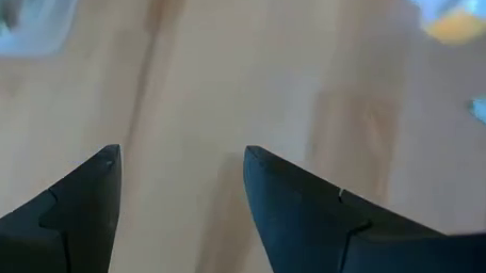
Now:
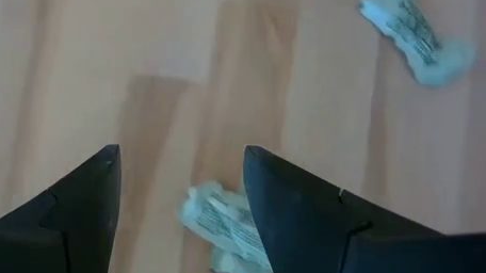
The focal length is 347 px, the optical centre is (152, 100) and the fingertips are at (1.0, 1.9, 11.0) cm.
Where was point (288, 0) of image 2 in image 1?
[388, 94]
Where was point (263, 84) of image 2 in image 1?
[362, 176]
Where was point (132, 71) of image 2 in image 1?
[224, 152]
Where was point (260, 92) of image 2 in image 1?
[358, 183]
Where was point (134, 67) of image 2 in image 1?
[228, 146]
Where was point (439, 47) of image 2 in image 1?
out of view
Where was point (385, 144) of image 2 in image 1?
out of view
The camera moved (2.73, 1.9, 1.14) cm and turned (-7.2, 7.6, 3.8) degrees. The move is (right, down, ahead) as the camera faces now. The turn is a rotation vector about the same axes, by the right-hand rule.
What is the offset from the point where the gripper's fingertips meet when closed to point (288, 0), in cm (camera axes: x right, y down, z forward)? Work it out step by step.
Same point in image 1: (388, 94)
Lens distortion: small
Corrected for the turn = (388, 94) rotated by (7.2, -7.6, -3.8) degrees = (326, 39)
Parallax in y = 39 − 0 = 39 px
Pixels from centre = 39 − 100 = -61 px
Depth = (focal length × move down − pixels from centre × move ahead) / parallax = (347 × 1.9 − (-61) × 1.14) / 39 = (659.3 − (-69.54)) / 39 = 728.84 / 39 = 18.7 cm
Right of the camera = (x − centre x) × depth / focal length = (288 − 152) × 18.7 / 347 = 7.3 cm
Down from the camera = (y − centre y) × depth / focal length = (0 − 100) × 18.7 / 347 = -5.4 cm
Offset = (right, down, depth) − fingertips = (7.3, -5.4, 18.7) − (1.0, 1.9, 11.0) = (6.3, -7.3, 7.7) cm
Between the fingers? no
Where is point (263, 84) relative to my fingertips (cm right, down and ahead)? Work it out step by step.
Same point in image 1: (362, 176)
Lens distortion: small
Corrected for the turn = (362, 176) rotated by (7.2, -7.6, -3.8) degrees = (303, 116)
Parallax in x = 303 − 263 = 40 px
Pixels from centre = 303 − 152 = 151 px
Depth = (focal length × move right − pixels from centre × move ahead) / parallax = (347 × 2.73 − 151 × 1.14) / 40 = (947.31 − 172.14) / 40 = 775.17 / 40 = 19.4 cm
Right of the camera = (x − centre x) × depth / focal length = (263 − 152) × 19.4 / 347 = 6.2 cm
Down from the camera = (y − centre y) × depth / focal length = (84 − 100) × 19.4 / 347 = -0.9 cm
Offset = (right, down, depth) − fingertips = (6.2, -0.9, 19.4) − (1.0, 1.9, 11.0) = (5.2, -2.8, 8.4) cm
Between the fingers? no
